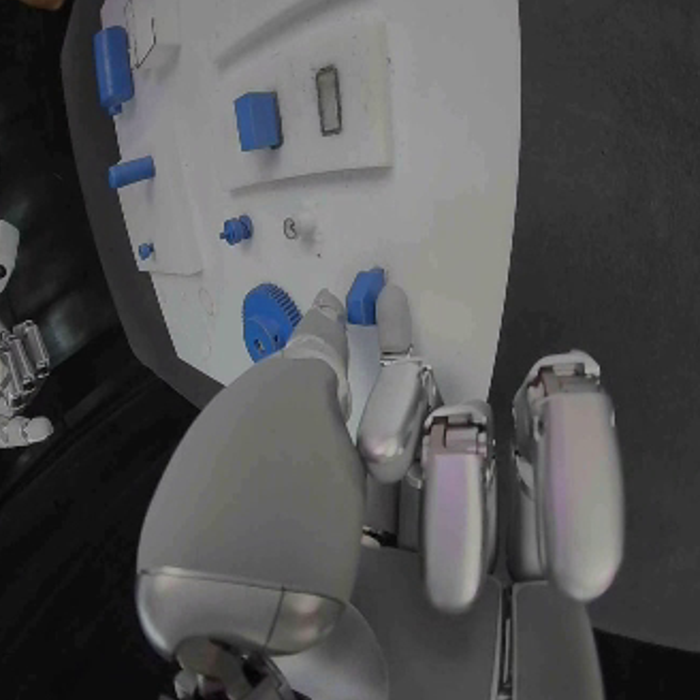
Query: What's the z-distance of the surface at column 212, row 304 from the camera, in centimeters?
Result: 25.1 cm
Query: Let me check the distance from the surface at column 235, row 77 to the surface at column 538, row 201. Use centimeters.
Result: 16.2 cm
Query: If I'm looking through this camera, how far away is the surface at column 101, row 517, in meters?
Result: 0.475 m
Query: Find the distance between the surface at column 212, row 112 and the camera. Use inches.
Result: 5.8 in
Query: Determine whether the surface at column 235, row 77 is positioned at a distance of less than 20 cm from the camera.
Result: yes
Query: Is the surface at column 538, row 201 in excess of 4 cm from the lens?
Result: yes
